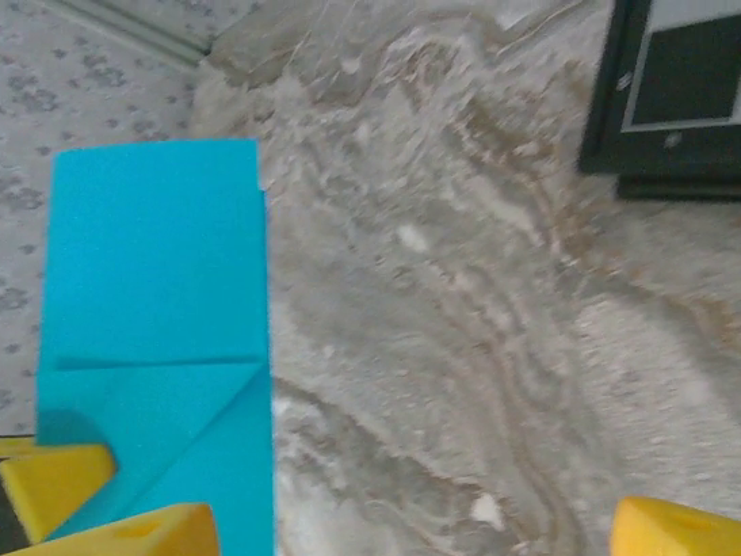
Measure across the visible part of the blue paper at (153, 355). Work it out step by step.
True size ≈ 9.4 cm
Endpoints: (41, 358), (267, 352)
Size in the image = √((267 - 41)² + (358 - 352)²) = 226 px
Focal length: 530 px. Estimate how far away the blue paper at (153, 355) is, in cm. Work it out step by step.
Depth = focal length · true size / size in the image = 530 · 9.4 / 226 = 22.0 cm
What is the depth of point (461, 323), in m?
0.32
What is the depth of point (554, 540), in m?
0.26
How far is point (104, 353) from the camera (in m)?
0.23
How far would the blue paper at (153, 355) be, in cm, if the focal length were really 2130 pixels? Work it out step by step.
Depth = focal length · true size / size in the image = 2130 · 9.4 / 226 = 88.6 cm
